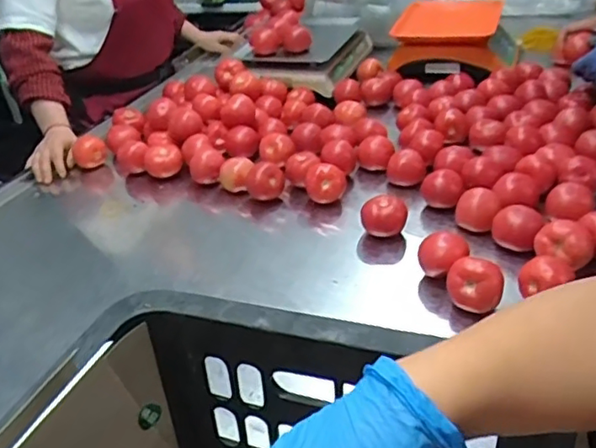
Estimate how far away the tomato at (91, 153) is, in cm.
118.5
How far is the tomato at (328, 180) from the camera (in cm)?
99.3
